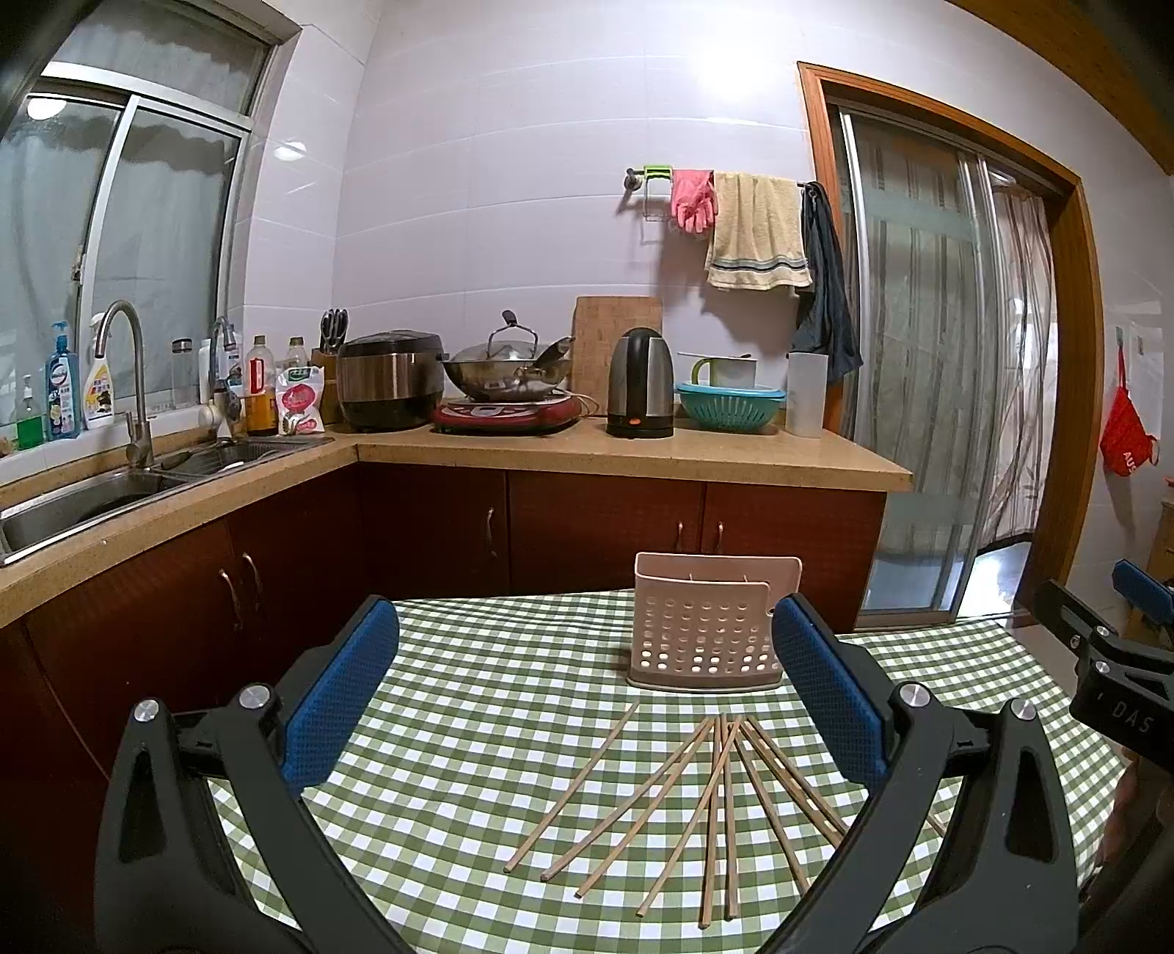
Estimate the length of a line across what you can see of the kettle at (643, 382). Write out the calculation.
Actual span ≈ 14.3 cm
Edge pixels: (609, 381), (674, 384)
Span in pixels = √((674 − 609)² + (384 − 381)²) = 65 px
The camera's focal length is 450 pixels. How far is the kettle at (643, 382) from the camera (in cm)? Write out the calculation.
Depth = focal length × actual span ÷ span in pixels = 450 × 14.3 ÷ 65 = 99.0 cm
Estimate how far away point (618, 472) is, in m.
0.799
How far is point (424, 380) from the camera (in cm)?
107.6
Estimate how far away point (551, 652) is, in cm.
54.2
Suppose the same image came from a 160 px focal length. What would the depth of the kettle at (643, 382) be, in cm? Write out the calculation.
Depth = focal length × actual span ÷ span in pixels = 160 × 14.3 ÷ 65 = 35.2 cm
